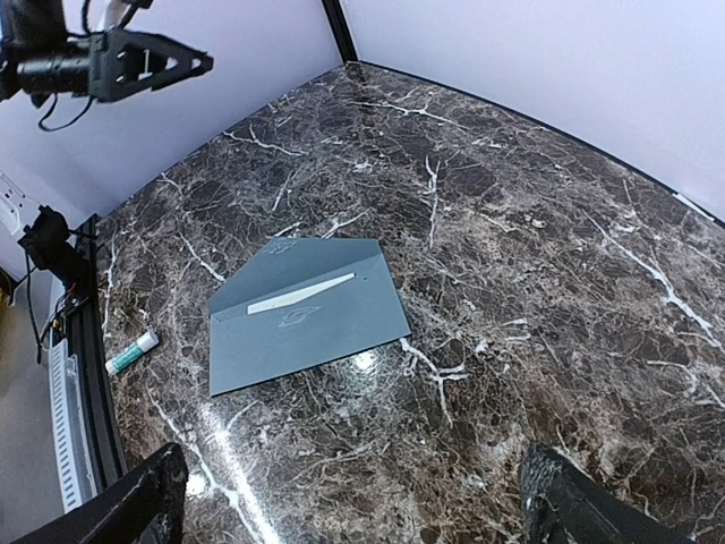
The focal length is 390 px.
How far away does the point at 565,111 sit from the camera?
0.478 metres

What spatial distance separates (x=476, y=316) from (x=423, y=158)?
265 millimetres

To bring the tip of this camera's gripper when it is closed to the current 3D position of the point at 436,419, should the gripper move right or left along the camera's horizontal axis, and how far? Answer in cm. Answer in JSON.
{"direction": "right", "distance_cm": 7.1}

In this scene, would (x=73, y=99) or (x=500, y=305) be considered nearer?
(x=500, y=305)

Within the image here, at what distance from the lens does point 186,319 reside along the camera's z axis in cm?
46.0

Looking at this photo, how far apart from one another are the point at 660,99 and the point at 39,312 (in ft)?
3.474

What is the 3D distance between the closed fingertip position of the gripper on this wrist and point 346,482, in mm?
233

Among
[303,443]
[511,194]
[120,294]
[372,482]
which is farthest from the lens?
[120,294]

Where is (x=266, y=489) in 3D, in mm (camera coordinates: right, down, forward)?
(-75, 192, 304)

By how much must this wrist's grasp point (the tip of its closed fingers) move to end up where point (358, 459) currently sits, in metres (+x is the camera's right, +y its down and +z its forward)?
(0.005, 0.105, 0.208)

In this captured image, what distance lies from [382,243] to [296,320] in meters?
0.132

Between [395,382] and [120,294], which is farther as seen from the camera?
[120,294]

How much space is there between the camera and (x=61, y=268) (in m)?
0.551

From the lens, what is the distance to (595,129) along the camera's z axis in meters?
0.452

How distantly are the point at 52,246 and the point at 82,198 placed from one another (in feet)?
0.843

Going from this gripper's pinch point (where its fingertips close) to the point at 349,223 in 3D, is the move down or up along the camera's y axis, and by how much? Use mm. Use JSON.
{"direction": "up", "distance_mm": 113}

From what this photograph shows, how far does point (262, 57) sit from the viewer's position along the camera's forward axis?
77.2 centimetres

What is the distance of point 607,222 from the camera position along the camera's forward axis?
37.0cm

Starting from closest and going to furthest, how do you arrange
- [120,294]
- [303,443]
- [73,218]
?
[303,443], [120,294], [73,218]

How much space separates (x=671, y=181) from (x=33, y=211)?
0.945 meters

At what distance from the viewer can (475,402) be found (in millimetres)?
304

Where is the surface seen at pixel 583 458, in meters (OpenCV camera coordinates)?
(0.184, 0.147, 0.245)

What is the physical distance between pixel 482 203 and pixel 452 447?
0.281 m

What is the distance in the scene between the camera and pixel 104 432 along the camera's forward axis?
383 mm

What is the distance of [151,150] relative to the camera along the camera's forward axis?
74.8 cm

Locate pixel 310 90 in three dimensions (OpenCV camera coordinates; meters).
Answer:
(-0.089, -0.399, 0.784)
